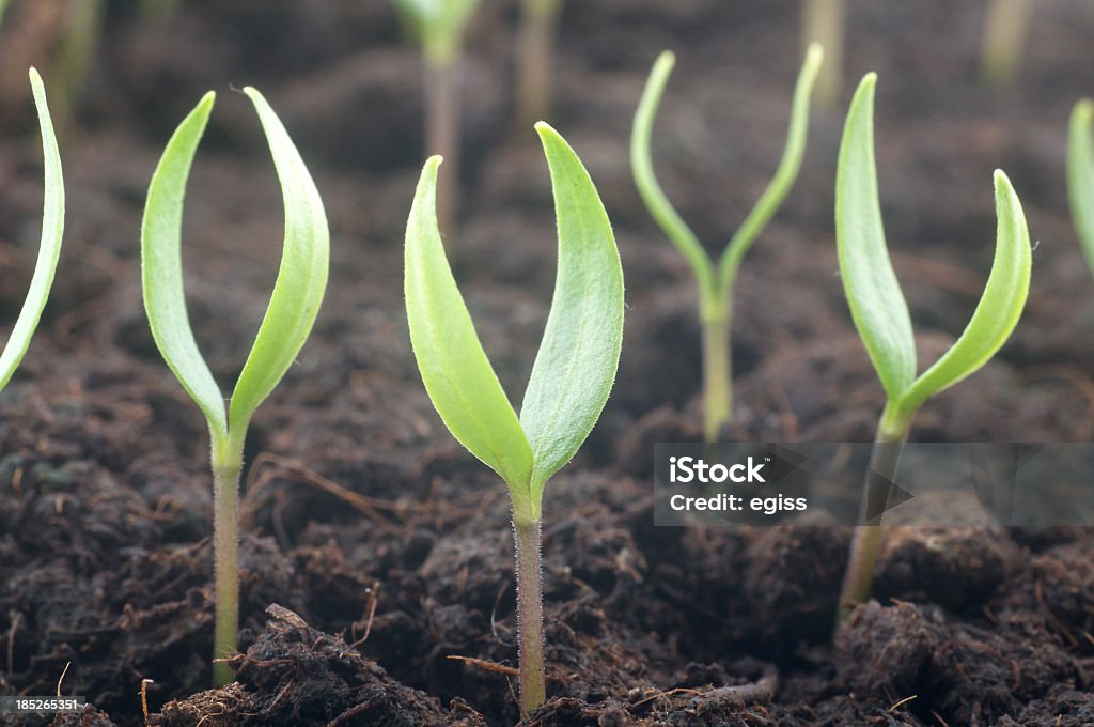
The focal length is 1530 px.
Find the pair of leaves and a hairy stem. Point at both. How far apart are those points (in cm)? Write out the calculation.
Pair of leaves: at (562, 342), depth ≈ 9.7 cm
Hairy stem: at (225, 552), depth ≈ 10.3 cm
Gap in the image plane ≈ 2.7 cm
Depth gap = 10.3 - 9.7 = 0.6 cm
Distance = sqrt(gap in the image plane^2 + depth gap^2) = sqrt(2.7^2 + 0.6^2) = 2.8 cm
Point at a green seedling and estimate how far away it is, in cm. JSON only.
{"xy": [268, 342], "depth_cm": 9.6}
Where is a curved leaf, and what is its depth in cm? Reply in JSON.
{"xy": [574, 322], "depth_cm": 9.7}
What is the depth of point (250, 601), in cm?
10.8
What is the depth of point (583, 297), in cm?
9.6
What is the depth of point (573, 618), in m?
0.11
